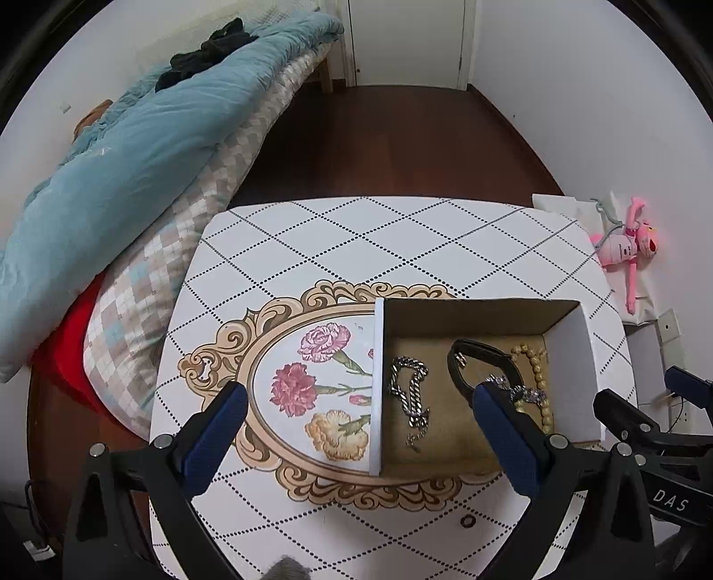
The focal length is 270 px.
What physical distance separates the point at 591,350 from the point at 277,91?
0.909 metres

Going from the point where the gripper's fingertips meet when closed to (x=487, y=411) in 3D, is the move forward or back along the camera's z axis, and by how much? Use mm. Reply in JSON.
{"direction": "back", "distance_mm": 41}

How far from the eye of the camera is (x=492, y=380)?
0.214 m

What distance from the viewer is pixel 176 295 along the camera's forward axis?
31.3cm

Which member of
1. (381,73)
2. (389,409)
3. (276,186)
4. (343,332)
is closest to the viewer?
(389,409)

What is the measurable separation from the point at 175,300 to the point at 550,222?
52.5cm

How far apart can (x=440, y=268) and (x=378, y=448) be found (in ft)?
0.631

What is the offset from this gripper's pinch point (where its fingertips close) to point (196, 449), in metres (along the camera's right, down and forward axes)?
(-0.049, 0.009, -0.068)

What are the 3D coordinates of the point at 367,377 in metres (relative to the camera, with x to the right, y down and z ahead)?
(0.007, 0.064, 0.227)

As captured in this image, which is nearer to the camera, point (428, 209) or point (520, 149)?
point (428, 209)

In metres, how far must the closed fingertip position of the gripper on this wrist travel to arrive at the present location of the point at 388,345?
0.109

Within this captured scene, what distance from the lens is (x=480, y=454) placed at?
187 mm

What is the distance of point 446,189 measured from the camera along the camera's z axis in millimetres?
952

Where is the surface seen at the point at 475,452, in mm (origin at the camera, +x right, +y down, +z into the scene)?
(96, 124, 189)

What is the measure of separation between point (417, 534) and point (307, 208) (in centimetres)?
36.6

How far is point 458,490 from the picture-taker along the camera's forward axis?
17.6 centimetres

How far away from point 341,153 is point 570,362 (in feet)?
3.896

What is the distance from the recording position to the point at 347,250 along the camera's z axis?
28.9 cm

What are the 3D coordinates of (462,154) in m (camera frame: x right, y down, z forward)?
(0.475, -0.684, 1.065)

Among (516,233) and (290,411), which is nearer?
(290,411)

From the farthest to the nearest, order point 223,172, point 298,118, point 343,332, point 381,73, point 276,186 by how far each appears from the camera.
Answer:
point 381,73 > point 298,118 > point 276,186 > point 223,172 > point 343,332

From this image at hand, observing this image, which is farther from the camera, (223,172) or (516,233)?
(223,172)

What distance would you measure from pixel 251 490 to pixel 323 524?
0.224ft

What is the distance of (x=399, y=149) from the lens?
1.088 m

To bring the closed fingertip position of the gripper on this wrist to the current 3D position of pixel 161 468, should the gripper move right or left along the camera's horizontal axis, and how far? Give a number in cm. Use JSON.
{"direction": "left", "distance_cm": 5.4}

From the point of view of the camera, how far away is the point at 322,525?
0.169 meters

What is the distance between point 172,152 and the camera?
0.281m
